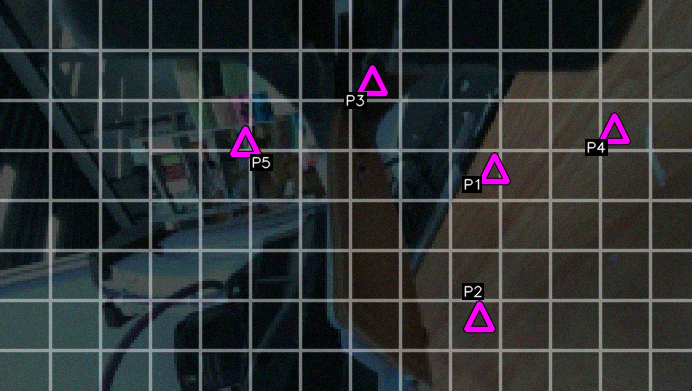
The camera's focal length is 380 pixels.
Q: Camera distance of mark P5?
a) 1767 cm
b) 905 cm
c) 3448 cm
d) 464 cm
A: d
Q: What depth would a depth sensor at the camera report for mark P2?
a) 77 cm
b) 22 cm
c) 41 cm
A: c
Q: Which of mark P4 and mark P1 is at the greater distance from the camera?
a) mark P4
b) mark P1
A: b
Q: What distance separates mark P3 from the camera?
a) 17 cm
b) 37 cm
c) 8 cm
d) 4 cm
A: c
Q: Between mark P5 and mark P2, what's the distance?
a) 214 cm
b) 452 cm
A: b
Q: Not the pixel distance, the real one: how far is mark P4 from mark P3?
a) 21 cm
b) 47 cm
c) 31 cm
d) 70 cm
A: a
